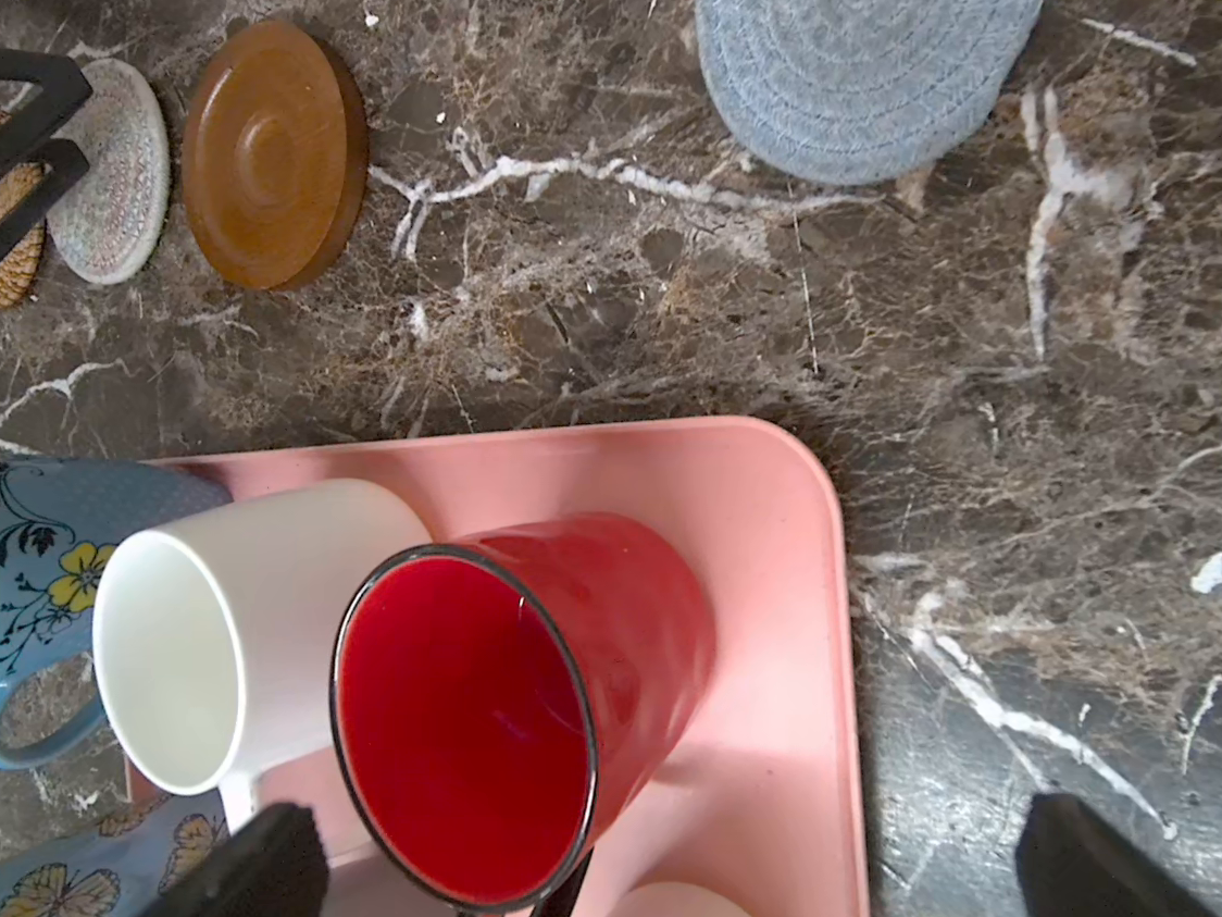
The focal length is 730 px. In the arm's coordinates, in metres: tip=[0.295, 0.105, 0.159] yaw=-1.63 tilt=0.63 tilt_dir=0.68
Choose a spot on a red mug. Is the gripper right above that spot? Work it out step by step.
Red mug: pixel (524, 656)
Where the gripper would land: (874, 586)
Error right in the picture ≈ -0.117 m
Error up in the picture ≈ -0.031 m
Picture right, in the arm's axes = (cos(yaw), sin(yaw)) = (cos(-1.63), sin(-1.63)) = (-0.059, -0.998)
Picture up, in the arm's axes = (-sin(yaw), cos(yaw)) = (0.998, -0.059)
Move = error right × picture right + error up × picture up = -0.117 × (-0.059, -0.998) + (-0.031) × (0.998, -0.059) = (-0.024, 0.119) m
Goal = tip + move = (0.295, 0.105) + (-0.024, 0.119) = (0.271, 0.224) m
Length of the move = √((-0.024)² + 0.119²) = 0.121 m
Lined up (within 0.02 m)? 0.121 ≥ 0.02, so no
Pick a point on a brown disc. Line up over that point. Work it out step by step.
Brown disc: pixel (277, 125)
Where the gripper would land: (874, 586)
Error right in the picture ≈ -0.258 m
Error up in the picture ≈ 0.169 m
Picture right, in the arm's axes = (cos(yaw), sin(yaw)) = (cos(-1.63), sin(-1.63)) = (-0.059, -0.998)
Picture up, in the arm's axes = (-sin(yaw), cos(yaw)) = (0.998, -0.059)
Move = error right × picture right + error up × picture up = -0.258 × (-0.059, -0.998) + 0.169 × (0.998, -0.059) = (0.184, 0.248) m
Goal = tip + move = (0.295, 0.105) + (0.184, 0.248) = (0.479, 0.353) m
Length of the move = √(0.184² + 0.248²) = 0.309 m
Lined up already (within 0.02 m)? 0.309 ≥ 0.02, so no
